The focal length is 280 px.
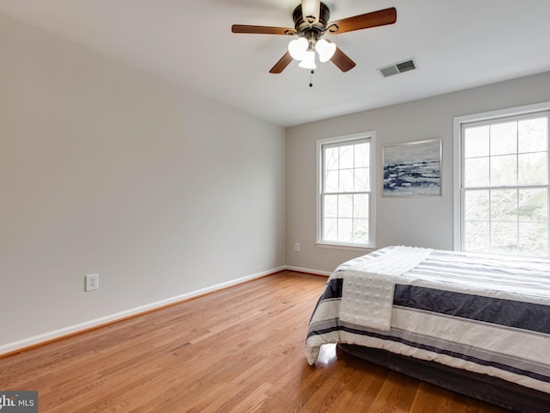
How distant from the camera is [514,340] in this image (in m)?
1.38

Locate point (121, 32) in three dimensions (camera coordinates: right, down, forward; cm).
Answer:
(-124, -140, 225)

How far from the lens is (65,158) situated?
2378 millimetres

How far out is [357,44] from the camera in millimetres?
2371

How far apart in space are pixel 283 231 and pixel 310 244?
1.80 feet

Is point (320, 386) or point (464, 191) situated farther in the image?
point (464, 191)

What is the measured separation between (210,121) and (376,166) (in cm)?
236

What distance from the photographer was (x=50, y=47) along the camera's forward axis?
229 centimetres

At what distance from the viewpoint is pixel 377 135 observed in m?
3.87

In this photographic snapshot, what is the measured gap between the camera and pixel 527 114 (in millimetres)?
2928

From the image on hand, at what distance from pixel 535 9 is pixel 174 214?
3.56 meters

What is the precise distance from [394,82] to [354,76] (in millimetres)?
509

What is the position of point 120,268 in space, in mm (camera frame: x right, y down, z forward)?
(-1501, 601, 2715)

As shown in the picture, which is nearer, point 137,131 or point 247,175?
point 137,131

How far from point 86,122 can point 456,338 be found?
3227 millimetres

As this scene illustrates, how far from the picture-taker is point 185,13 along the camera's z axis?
2.02 meters

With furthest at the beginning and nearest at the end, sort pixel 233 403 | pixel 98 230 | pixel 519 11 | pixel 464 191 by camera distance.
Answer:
pixel 464 191
pixel 98 230
pixel 519 11
pixel 233 403

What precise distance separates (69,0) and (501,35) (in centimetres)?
325

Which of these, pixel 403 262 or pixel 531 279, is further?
pixel 403 262

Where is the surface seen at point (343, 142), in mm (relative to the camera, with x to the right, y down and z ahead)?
(1071, -992, 4272)

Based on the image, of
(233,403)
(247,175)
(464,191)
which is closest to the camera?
(233,403)

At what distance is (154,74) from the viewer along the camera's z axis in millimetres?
2958

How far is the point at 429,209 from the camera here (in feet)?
11.3
